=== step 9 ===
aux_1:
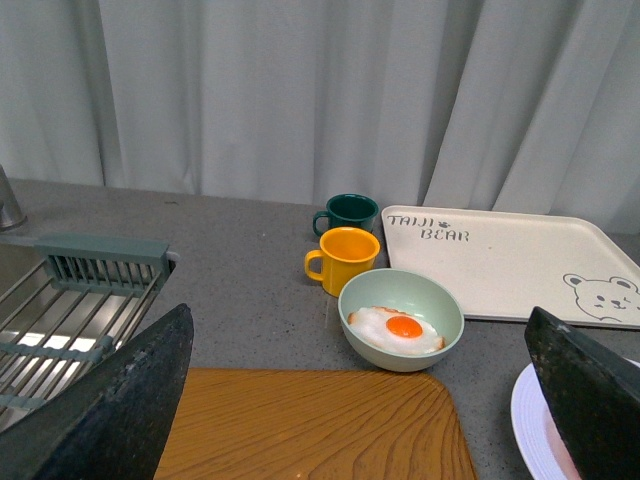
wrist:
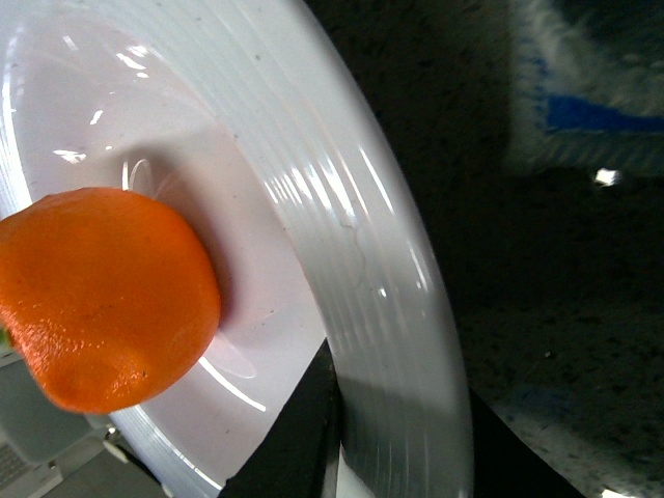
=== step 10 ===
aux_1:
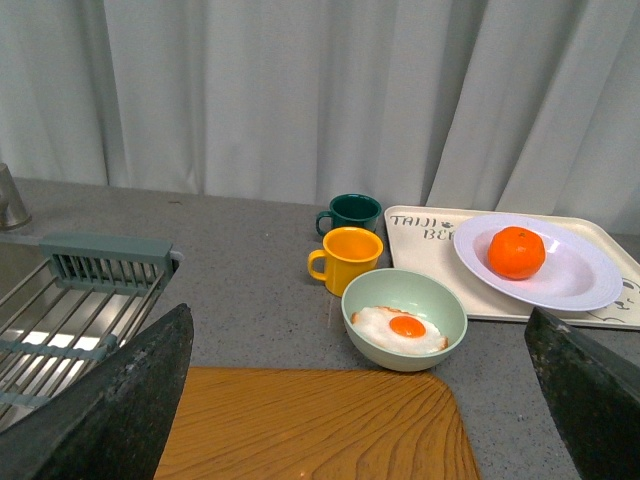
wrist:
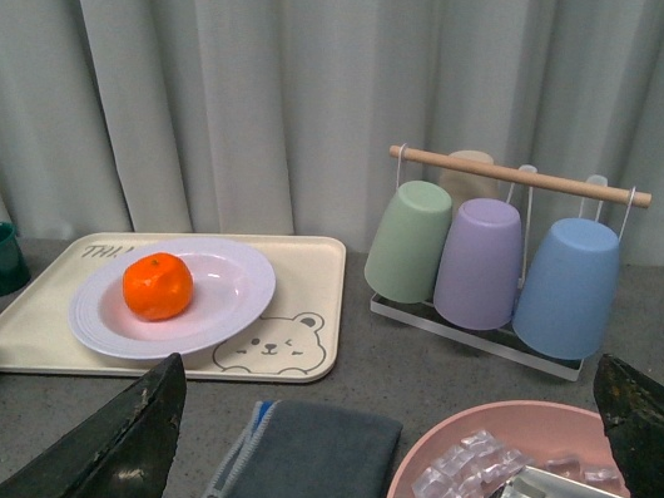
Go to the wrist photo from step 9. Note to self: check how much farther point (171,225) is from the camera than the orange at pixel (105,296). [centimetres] Around 2.1 centimetres.
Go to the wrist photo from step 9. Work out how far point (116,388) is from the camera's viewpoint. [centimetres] Around 11.5 centimetres.
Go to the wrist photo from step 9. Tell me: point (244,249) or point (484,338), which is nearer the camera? Point (484,338).
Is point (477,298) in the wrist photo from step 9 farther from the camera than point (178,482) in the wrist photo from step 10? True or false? False.
